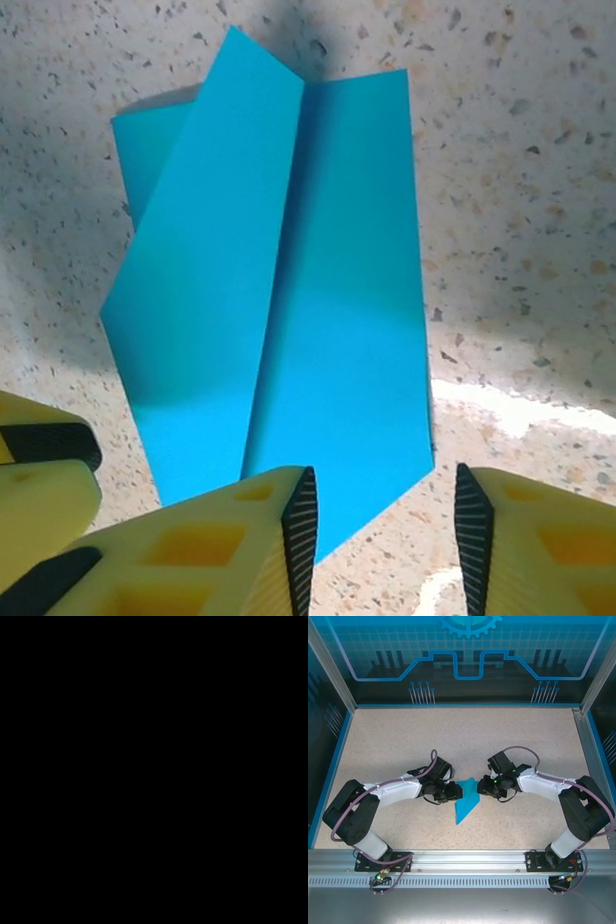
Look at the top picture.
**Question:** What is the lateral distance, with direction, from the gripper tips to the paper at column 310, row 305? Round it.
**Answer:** 2 cm to the left

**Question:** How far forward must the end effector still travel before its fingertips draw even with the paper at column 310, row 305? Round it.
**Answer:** about 5 cm

